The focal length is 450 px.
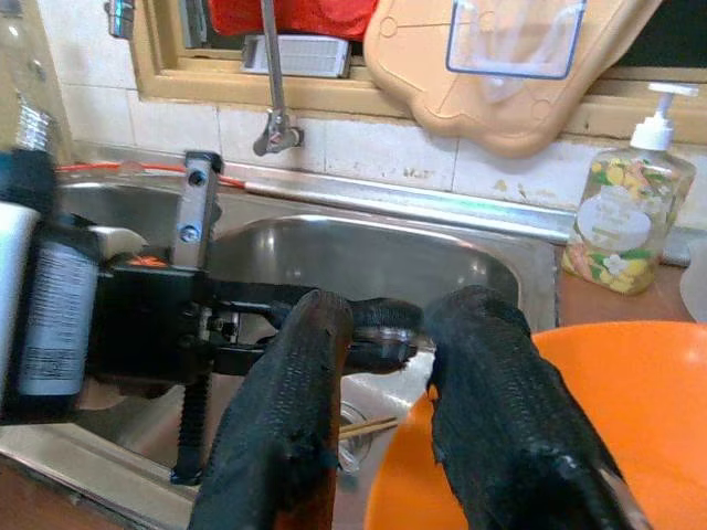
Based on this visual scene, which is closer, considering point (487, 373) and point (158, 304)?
point (487, 373)

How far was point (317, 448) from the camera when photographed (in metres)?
0.060

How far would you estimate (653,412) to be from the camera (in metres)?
0.225

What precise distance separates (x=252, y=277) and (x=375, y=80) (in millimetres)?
299

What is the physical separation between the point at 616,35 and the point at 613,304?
27.6cm

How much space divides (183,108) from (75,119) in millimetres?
256

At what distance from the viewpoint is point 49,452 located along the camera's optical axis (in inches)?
9.39

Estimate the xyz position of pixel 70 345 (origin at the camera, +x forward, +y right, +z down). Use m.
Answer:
(0.104, -0.066, 0.020)

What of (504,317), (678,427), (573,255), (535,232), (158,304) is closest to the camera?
(504,317)

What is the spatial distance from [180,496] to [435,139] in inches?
18.96

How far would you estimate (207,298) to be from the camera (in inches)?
6.01

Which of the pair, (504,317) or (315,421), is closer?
(315,421)

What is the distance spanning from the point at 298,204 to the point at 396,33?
246mm

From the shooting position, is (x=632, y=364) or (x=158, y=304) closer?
(x=158, y=304)

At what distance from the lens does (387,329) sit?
5.65 inches

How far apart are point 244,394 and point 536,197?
21.28 inches

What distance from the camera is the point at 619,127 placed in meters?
0.484

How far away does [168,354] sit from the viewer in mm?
142

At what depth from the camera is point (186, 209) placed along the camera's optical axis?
0.521ft

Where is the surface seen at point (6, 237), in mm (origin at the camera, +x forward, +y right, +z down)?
(90, -70, -5)

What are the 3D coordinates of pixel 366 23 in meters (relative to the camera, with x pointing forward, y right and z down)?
(0.564, 0.018, -0.304)

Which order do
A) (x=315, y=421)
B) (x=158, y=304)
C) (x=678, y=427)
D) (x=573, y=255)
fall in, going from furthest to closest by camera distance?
(x=573, y=255) > (x=678, y=427) > (x=158, y=304) > (x=315, y=421)

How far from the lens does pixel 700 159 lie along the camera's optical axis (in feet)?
1.513
